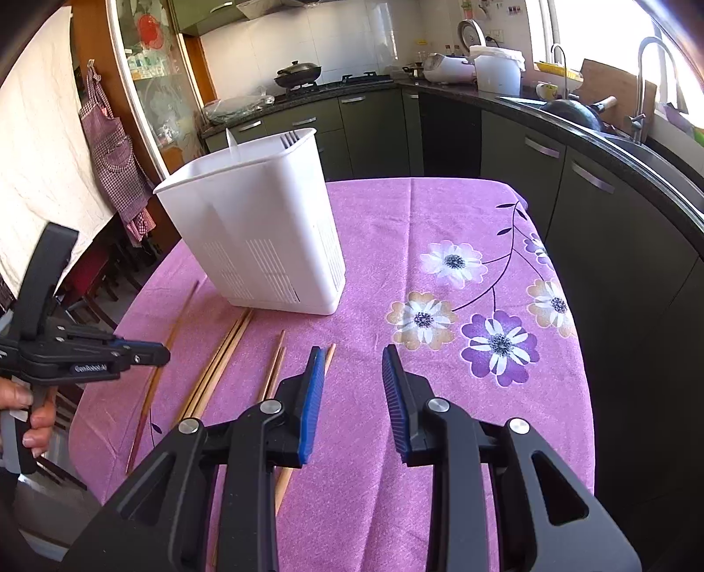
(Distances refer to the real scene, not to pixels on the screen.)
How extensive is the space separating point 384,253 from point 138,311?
1.218 feet

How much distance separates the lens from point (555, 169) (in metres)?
0.481

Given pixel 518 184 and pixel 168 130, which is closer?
pixel 518 184

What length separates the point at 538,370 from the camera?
0.175m

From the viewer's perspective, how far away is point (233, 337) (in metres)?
0.258

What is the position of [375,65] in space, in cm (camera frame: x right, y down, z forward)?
(20.5, -174.6, 156.6)

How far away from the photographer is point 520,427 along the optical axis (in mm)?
62

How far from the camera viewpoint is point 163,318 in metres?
0.301

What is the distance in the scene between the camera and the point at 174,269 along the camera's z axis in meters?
0.378

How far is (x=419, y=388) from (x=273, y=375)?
16.3 centimetres

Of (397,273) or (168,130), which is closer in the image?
(397,273)

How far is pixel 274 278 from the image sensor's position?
0.226 metres

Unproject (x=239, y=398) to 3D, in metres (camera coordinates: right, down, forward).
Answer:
(-0.096, 0.094, 0.210)

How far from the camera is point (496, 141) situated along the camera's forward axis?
692 mm

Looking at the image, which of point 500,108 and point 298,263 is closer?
point 298,263

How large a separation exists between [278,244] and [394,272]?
132mm

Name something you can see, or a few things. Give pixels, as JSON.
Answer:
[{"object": "sink tap", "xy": [639, 89]}]

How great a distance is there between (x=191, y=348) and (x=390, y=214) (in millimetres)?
301
